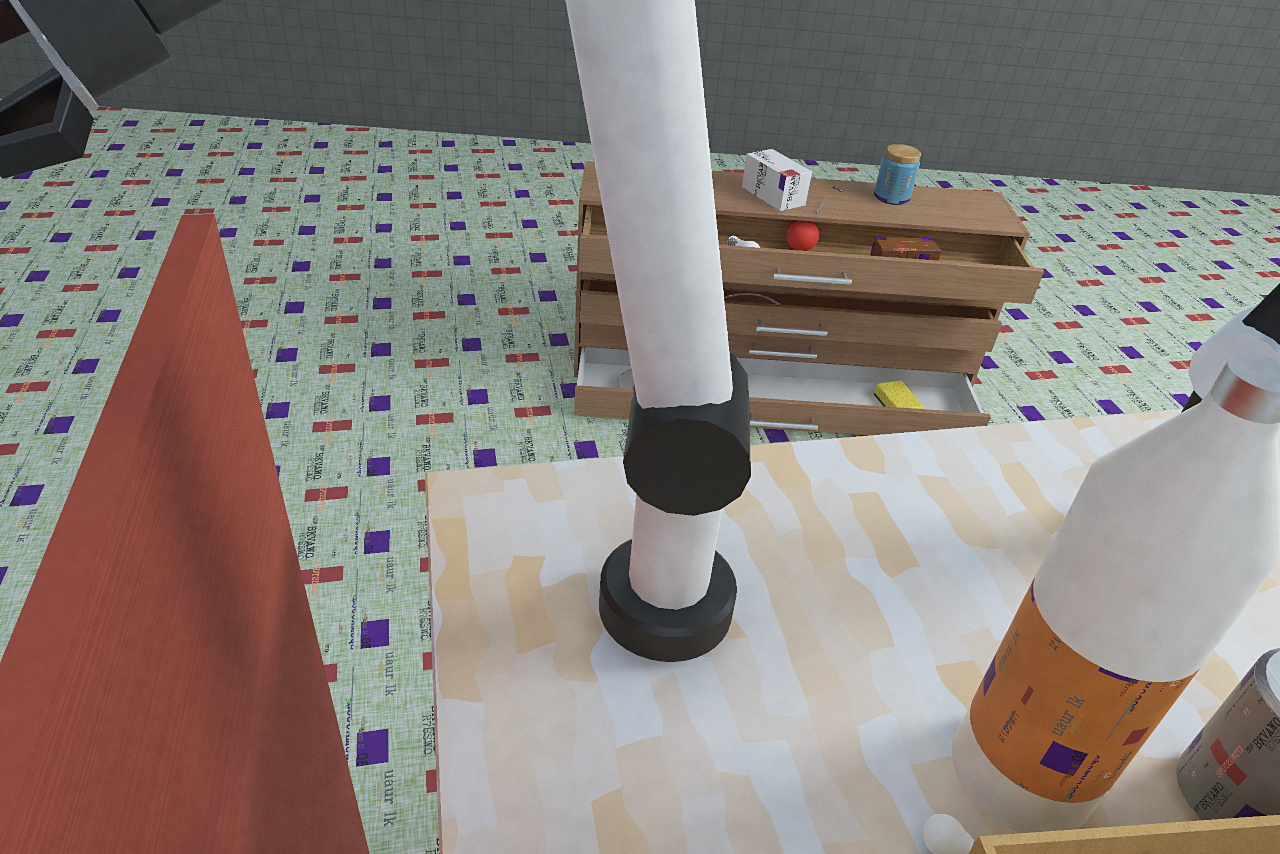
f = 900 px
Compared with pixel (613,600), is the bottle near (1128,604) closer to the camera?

yes

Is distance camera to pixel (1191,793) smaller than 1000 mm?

yes

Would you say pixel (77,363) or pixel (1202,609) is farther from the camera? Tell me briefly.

It's pixel (77,363).

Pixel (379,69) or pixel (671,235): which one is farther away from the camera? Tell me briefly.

The more distant is pixel (379,69).

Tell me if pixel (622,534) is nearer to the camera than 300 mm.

no

